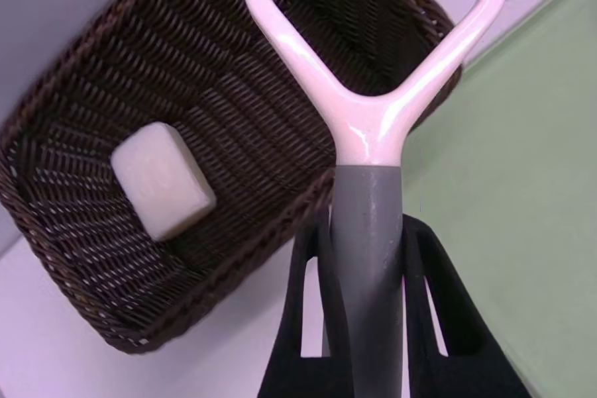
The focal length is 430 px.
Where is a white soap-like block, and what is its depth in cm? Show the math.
Location: (168, 191)
Edge pixels: (135, 133), (188, 226)
Apparent size = √((188 − 135)² + (226 − 133)²) = 107 px
Actual size ≈ 9.0 cm
Depth = focal length × actual size ÷ apparent size = 430 × 9.0 ÷ 107 = 36.2 cm
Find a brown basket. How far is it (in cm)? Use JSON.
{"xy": [171, 61], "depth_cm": 33.5}
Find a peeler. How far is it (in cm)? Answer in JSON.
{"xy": [369, 120], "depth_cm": 11.9}
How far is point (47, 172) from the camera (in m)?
0.33
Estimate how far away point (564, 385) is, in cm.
30.6
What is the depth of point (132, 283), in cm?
32.7
